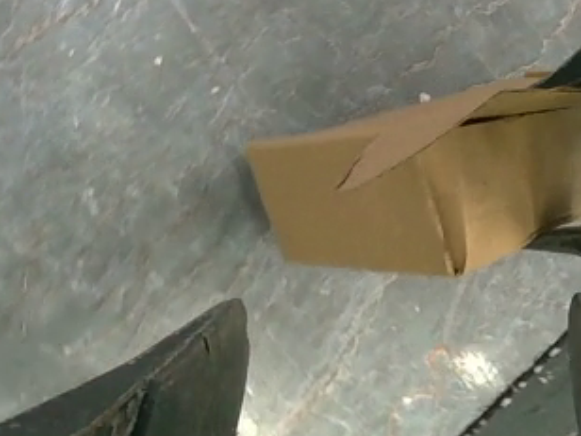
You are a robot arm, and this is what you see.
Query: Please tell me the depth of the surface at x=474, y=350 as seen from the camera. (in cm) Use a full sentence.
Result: The z-distance from the camera to the surface at x=474, y=350 is 36.5 cm.
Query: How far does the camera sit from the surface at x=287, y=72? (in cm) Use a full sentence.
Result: The distance between the lens and the surface at x=287, y=72 is 35.0 cm.
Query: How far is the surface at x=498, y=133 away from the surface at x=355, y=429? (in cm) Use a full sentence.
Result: The 3D distance between the surface at x=498, y=133 and the surface at x=355, y=429 comes to 16.0 cm.
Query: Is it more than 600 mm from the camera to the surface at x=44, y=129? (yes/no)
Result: no
